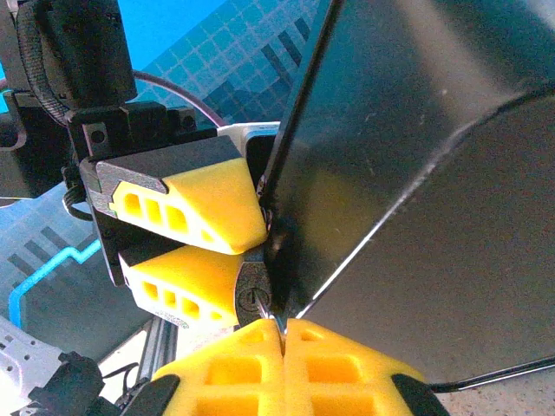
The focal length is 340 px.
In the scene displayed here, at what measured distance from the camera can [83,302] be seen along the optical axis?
0.730 meters

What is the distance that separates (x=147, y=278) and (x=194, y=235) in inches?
1.74

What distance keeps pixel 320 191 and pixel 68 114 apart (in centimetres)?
12.3

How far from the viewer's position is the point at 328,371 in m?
0.072

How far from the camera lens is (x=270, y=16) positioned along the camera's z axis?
2.188ft

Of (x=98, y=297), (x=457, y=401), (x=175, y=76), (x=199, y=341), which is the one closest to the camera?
(x=457, y=401)

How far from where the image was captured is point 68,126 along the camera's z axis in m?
0.150

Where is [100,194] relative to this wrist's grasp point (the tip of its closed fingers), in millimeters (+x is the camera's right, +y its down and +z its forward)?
(-76, -42, 49)

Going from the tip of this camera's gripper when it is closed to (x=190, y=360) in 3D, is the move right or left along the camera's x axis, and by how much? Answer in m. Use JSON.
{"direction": "left", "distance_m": 0.020}

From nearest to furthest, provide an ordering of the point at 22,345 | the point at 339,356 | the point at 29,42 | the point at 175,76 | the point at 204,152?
the point at 339,356 → the point at 204,152 → the point at 29,42 → the point at 22,345 → the point at 175,76

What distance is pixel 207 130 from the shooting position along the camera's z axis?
0.178m

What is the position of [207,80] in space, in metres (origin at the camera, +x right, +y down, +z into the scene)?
(-0.141, -0.261, 0.673)

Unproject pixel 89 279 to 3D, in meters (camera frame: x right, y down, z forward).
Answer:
(-0.404, 0.146, 0.720)

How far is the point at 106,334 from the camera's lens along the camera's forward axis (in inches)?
30.03

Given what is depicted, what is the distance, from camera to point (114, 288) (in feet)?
2.417

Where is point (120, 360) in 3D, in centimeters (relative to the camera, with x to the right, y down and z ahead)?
(-33.1, 31.2, 70.2)

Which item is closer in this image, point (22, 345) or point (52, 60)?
point (52, 60)

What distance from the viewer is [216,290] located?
13.8 cm

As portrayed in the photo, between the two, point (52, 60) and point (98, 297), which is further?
point (98, 297)

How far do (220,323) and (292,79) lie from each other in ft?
2.160

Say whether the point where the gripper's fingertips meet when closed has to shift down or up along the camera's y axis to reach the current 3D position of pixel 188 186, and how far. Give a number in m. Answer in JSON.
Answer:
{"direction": "up", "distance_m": 0.043}

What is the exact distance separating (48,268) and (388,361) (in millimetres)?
805

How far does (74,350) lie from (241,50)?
0.747m

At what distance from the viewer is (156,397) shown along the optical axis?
0.188 feet

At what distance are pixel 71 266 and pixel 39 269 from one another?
0.060 m

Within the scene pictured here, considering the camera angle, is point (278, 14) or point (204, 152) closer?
point (204, 152)

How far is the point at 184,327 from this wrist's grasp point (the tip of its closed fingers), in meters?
0.075
